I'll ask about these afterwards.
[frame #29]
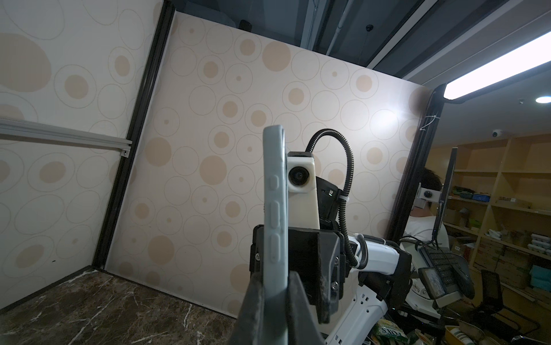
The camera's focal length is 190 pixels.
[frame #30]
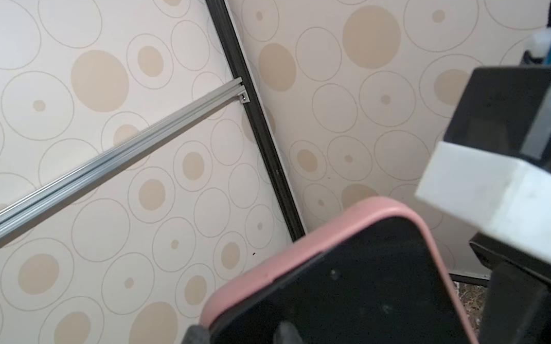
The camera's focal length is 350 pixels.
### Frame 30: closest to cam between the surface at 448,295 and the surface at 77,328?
surface at 448,295

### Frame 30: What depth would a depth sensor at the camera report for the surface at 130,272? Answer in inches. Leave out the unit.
25.2

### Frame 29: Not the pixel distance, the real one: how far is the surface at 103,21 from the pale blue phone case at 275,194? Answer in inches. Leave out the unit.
30.2

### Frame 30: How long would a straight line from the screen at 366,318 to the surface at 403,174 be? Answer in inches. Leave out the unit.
25.9

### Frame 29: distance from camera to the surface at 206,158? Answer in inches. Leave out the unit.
29.0

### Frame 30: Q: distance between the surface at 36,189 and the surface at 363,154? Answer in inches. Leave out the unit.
24.3

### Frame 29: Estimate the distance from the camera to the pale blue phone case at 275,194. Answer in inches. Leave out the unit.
3.5

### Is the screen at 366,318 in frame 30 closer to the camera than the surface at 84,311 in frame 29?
yes

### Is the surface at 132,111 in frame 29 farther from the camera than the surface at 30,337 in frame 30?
yes

